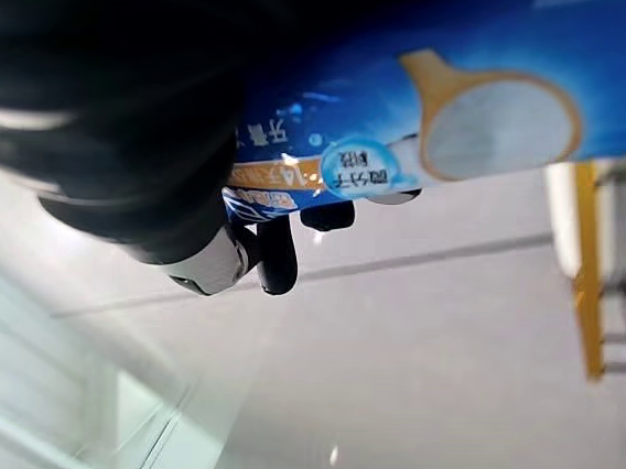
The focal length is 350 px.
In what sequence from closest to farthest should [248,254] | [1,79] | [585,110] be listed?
1. [1,79]
2. [585,110]
3. [248,254]

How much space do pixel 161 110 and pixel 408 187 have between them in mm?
61

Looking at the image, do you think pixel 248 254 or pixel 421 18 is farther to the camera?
pixel 248 254

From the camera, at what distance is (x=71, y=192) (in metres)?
0.06

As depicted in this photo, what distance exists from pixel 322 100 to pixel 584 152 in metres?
0.05

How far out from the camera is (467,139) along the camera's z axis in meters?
0.08

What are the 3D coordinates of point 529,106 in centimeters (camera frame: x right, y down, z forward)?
(4.0, -2.3, 6.9)

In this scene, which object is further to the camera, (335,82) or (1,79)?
(335,82)

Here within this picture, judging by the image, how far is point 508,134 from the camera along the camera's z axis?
0.07 m

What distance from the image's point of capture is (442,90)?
7.0 centimetres

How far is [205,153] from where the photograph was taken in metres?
0.07

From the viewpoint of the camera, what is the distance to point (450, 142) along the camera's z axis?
3.08 inches

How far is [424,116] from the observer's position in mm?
75

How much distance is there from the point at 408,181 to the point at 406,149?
0.40 inches

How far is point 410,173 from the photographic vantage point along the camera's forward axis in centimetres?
8.9

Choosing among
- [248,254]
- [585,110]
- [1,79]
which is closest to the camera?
[1,79]

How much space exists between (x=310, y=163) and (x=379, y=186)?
0.02 meters

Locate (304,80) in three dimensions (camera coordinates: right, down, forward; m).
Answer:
(-0.002, -0.032, 0.076)

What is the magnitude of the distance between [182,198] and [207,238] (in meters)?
0.02

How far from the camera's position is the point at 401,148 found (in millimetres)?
83

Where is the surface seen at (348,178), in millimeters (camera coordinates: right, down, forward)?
(9, -14, 91)

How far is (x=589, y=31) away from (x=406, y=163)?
0.04m

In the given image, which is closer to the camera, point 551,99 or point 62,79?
point 62,79
